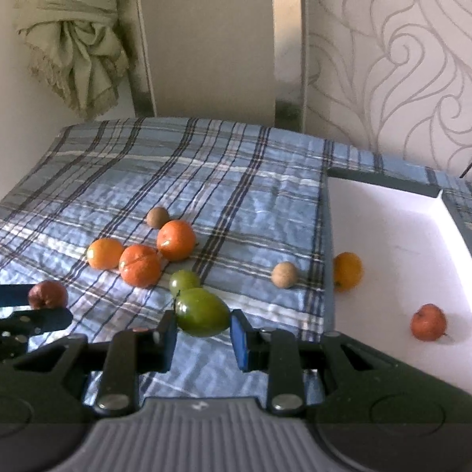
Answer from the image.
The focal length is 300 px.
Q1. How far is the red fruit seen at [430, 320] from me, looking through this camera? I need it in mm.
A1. 175mm

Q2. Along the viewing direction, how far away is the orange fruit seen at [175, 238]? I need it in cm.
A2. 27.3cm

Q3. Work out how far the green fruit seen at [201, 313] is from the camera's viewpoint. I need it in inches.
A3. 5.5in

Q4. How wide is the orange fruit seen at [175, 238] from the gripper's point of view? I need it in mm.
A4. 37mm

